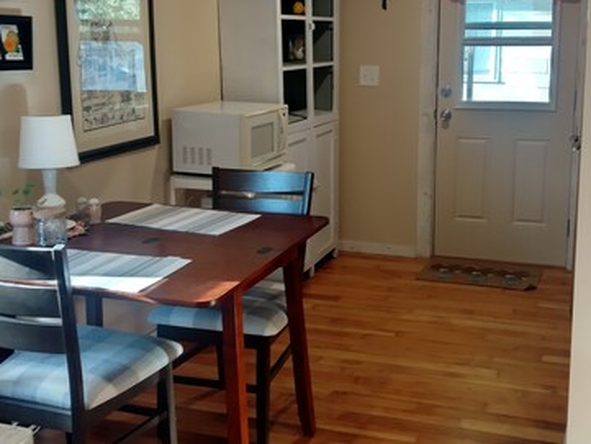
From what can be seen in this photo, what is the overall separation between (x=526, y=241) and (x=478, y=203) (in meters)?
0.38

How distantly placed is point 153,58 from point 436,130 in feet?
6.93

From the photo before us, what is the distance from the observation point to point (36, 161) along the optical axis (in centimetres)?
271

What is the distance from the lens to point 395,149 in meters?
5.25

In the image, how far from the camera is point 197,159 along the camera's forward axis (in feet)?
12.6

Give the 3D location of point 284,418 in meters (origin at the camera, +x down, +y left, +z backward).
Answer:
(0.74, 0.04, -3.12)

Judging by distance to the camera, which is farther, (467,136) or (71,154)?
(467,136)

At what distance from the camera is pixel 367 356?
372 cm

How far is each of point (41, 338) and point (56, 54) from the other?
1345 millimetres

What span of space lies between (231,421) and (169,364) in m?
0.28

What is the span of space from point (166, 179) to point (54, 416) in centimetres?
179

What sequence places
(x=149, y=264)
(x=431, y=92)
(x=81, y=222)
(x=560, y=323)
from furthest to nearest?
(x=431, y=92)
(x=560, y=323)
(x=81, y=222)
(x=149, y=264)

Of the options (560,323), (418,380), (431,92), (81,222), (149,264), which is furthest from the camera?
(431,92)

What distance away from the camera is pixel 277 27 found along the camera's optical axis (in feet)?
14.0

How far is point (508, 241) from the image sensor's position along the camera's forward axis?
5.15 m

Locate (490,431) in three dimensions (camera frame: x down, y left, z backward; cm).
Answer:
(76, -71, -299)

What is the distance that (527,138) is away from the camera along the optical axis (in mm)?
4977

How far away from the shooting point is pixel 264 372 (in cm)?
281

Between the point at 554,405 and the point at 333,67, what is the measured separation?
8.71 feet

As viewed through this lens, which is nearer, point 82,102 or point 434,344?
point 82,102

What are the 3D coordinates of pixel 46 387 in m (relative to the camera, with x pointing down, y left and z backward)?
(0.44, 0.66, -2.27)

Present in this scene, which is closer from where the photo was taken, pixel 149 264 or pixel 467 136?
pixel 149 264

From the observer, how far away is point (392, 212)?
210 inches
